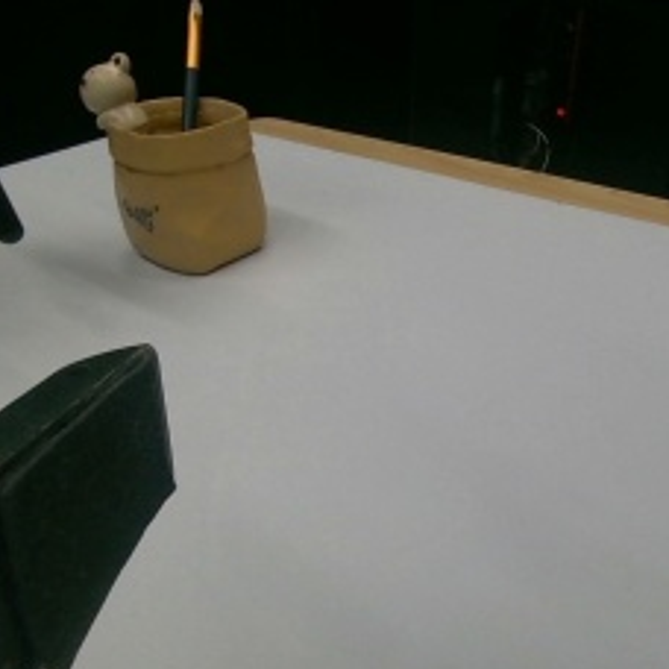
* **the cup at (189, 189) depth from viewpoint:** 0.324 metres
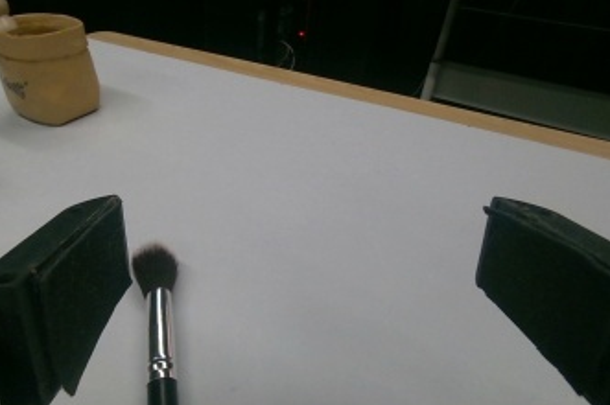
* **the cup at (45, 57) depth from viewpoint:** 0.319 metres
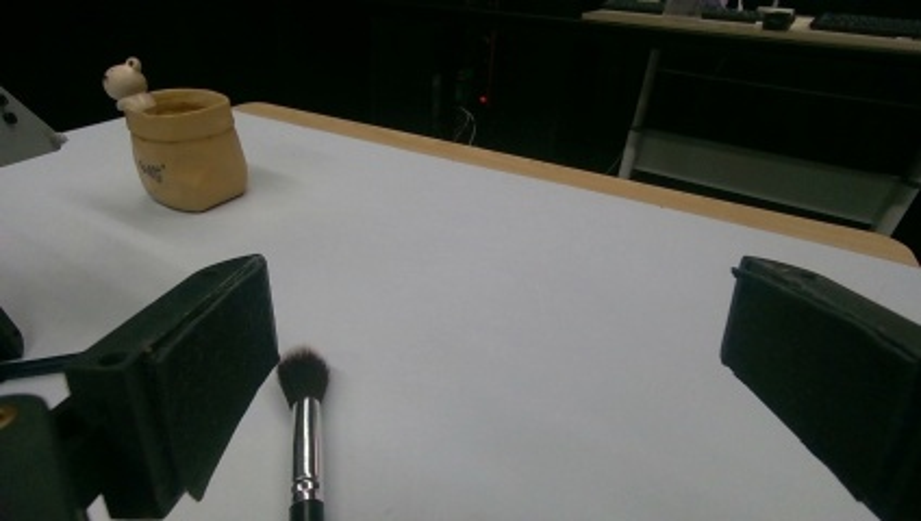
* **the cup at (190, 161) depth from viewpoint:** 0.347 metres
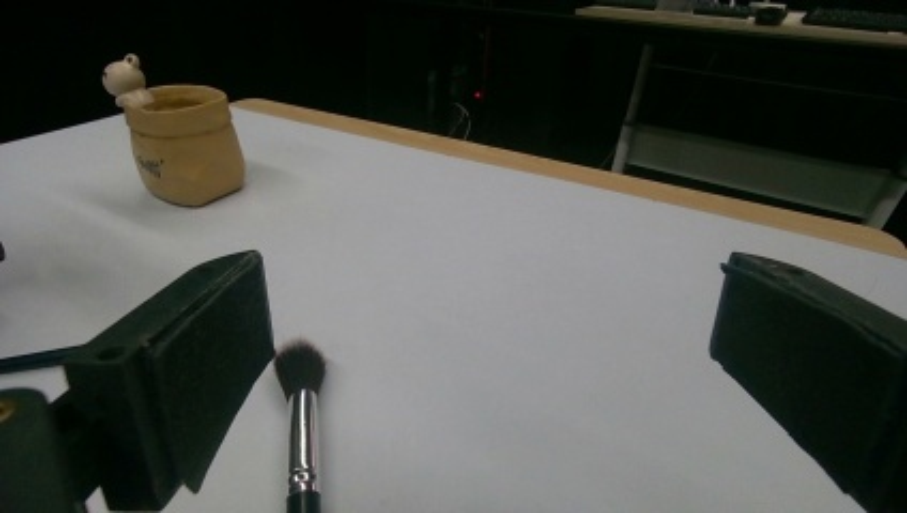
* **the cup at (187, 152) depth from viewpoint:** 0.345 metres
